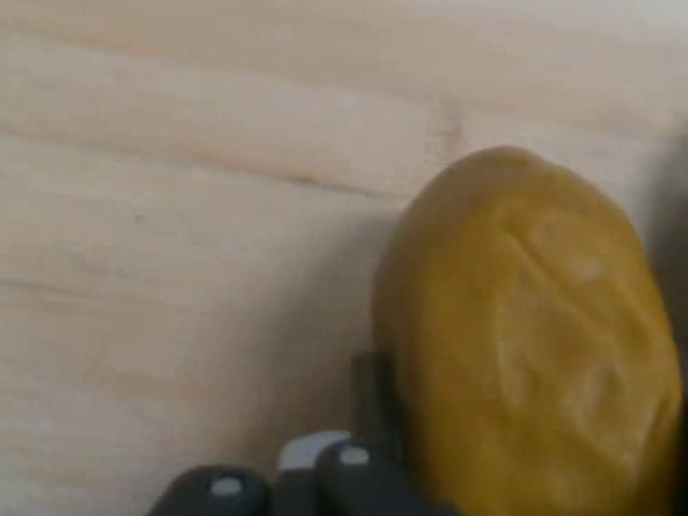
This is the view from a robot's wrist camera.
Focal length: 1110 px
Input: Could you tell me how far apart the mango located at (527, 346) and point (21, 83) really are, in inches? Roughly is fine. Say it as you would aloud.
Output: Six inches.
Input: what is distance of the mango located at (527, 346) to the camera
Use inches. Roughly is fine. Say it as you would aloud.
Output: Six inches.
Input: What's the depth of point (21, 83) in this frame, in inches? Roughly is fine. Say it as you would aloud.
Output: Ten inches.
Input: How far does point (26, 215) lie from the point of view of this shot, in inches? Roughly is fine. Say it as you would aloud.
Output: Ten inches.
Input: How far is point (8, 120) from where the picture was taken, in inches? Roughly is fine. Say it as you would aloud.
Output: Ten inches.
